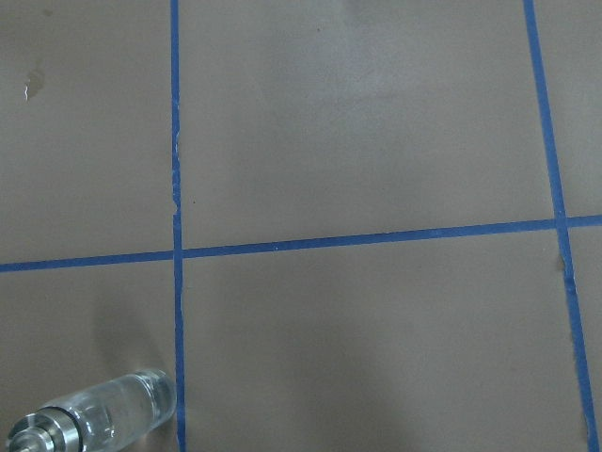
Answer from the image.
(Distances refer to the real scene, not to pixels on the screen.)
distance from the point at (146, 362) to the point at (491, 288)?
About 37.3 cm, straight-line.
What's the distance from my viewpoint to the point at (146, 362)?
Close to 47.8 cm.
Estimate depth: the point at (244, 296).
It's roughly 47.0 cm from the lens.
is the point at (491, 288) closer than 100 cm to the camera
Yes
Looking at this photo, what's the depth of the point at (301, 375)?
Estimated at 45.1 cm.
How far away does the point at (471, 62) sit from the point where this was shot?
Around 46.5 cm.
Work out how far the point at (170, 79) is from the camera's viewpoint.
Depth: 51.7 cm.
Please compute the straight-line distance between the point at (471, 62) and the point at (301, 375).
I'd say 37.6 cm.
